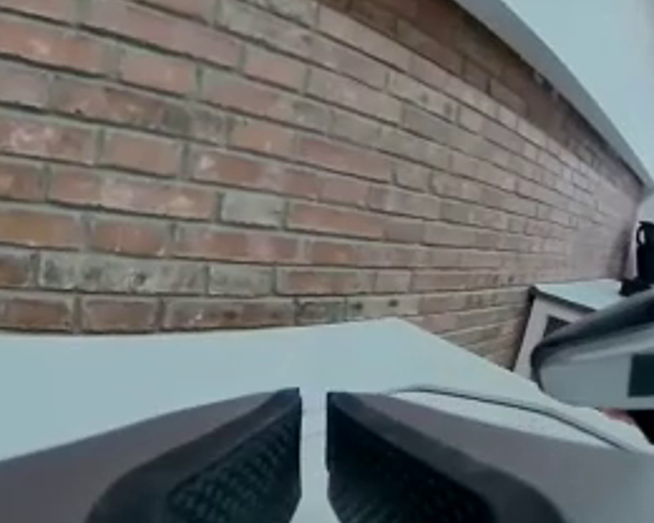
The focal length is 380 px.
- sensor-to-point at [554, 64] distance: 36 in
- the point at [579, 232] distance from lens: 64 in
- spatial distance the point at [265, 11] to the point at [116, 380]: 22 in
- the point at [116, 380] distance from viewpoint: 14 in
